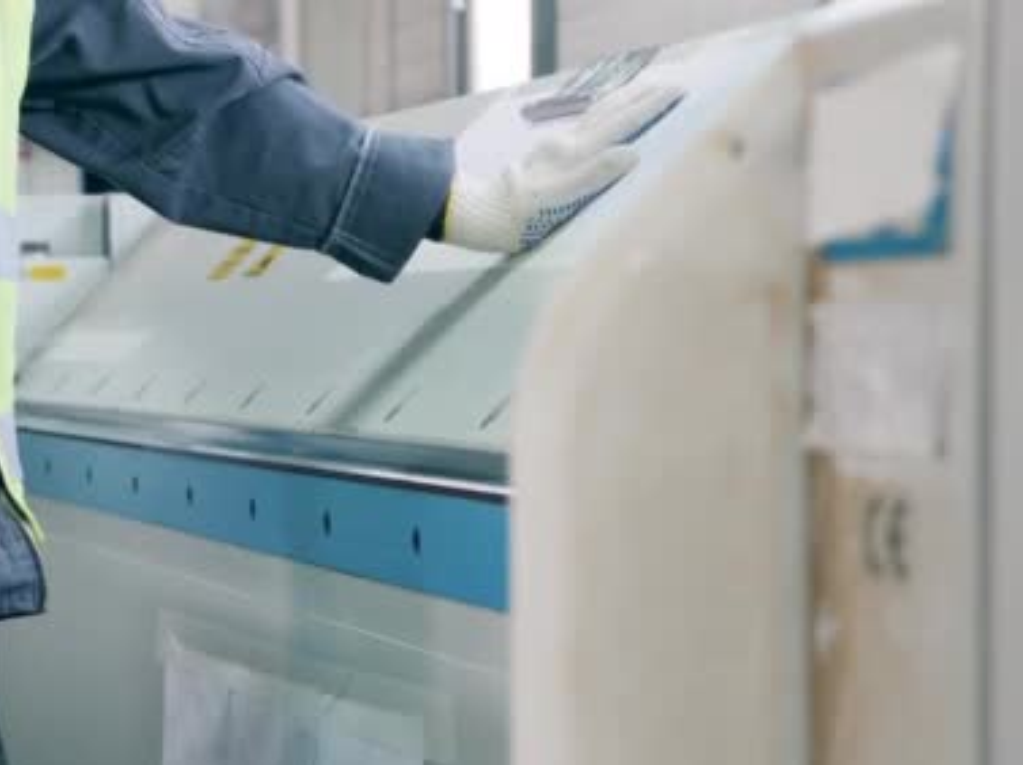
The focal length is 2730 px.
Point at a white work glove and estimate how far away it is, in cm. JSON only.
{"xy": [554, 174], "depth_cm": 203.0}
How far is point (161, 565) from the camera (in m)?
2.30
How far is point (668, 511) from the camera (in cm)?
116.1
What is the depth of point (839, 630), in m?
1.16
